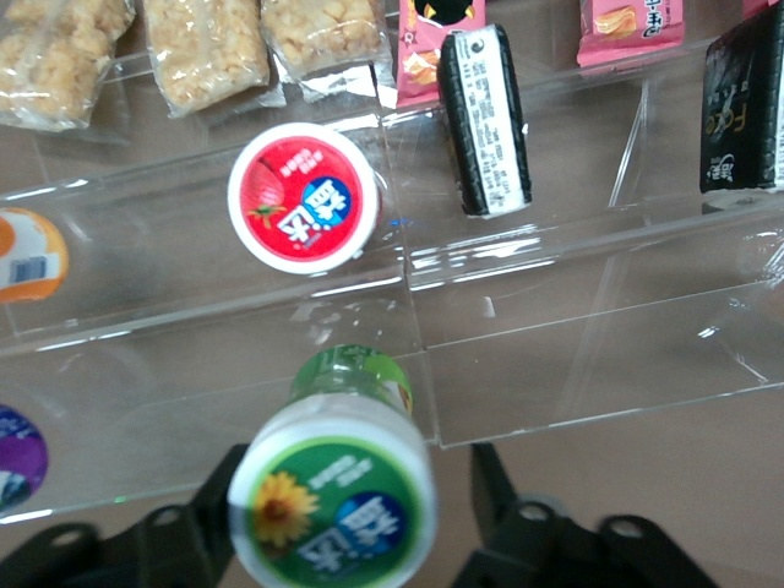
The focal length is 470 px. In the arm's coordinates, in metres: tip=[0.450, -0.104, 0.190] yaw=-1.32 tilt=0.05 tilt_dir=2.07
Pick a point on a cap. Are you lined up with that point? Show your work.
Cap: at (355, 484)
Where the gripper would land: (367, 456)
Offset right in the picture ≈ 0.000 m
Offset up in the picture ≈ 0.009 m (as if seen from straight overhead; perspective puts the point's pixel below the landing spot)
Picture right, in the arm's axes = (cos(yaw), sin(yaw)) = (cos(-1.32), sin(-1.32)) = (0.248, -0.969)
Picture up, in the arm's axes = (-sin(yaw), cos(yaw)) = (0.969, 0.248)
Move = offset right * picture right + offset up * picture up = 0.000 * (0.248, -0.969) + 0.009 * (0.969, 0.248) = (0.009, 0.002) m
Target = tip + move = (0.450, -0.104) + (0.009, 0.002) = (0.459, -0.102) m
Length of the move = sqrt(0.009^2 + 0.002^2) = 0.009 m
Lined up (within 0.02 m)? 0.009 < 0.02, so yes
